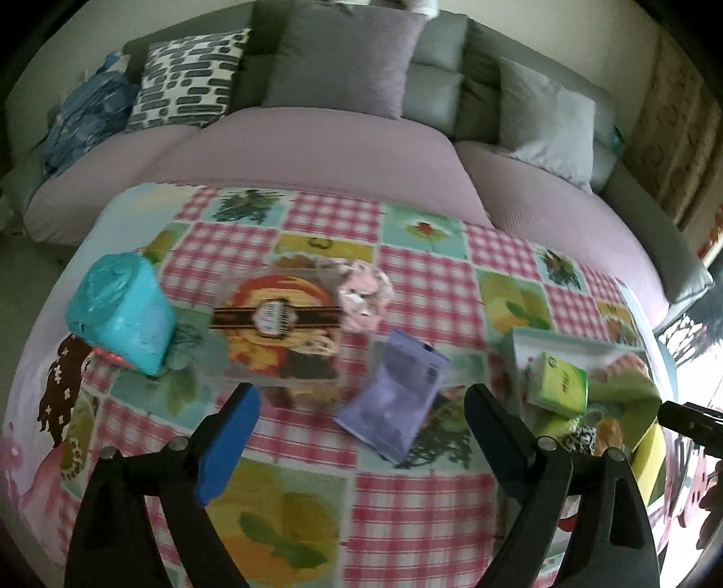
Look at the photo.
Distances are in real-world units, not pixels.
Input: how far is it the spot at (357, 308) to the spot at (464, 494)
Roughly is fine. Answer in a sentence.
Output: A straight line from the spot at (357, 308) to the spot at (464, 494) would be 188 mm long.
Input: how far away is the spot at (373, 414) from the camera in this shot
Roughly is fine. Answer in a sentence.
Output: The distance between the lens and the spot at (373, 414) is 199 mm.
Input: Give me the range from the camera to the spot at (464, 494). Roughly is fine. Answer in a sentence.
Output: Relative to the camera, the spot at (464, 494) sits at a depth of 181 mm.
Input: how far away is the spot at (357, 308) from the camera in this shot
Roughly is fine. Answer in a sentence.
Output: The picture puts the spot at (357, 308) at a depth of 242 mm.
